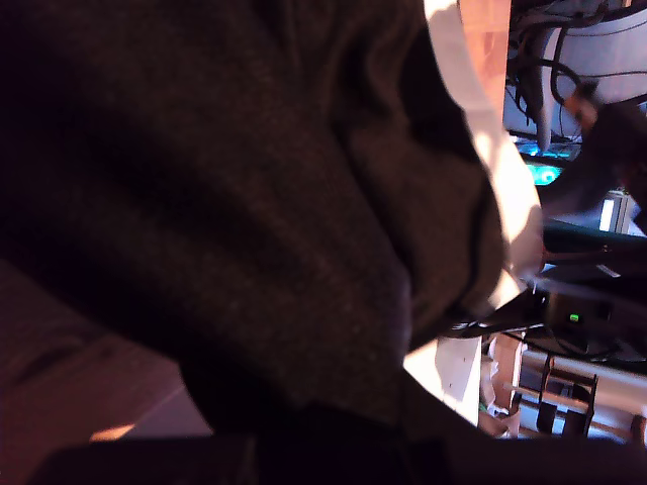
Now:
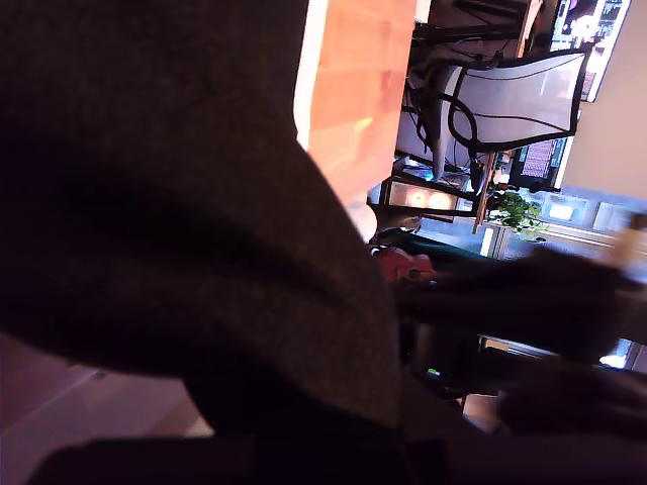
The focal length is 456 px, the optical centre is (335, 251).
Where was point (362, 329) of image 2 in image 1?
moved
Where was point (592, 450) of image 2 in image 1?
on the gripper
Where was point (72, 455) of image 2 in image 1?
on the gripper
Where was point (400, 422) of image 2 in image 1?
on the gripper
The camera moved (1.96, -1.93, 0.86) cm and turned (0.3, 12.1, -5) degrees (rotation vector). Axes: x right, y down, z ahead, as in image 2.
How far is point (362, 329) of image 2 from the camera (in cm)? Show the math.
In image 1: it moved, so can't triangulate
Depth by eye ≈ 9.0 cm
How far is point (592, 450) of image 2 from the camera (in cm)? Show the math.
In image 1: it moves with the camera, so can't triangulate
Depth by eye ≈ 5.5 cm
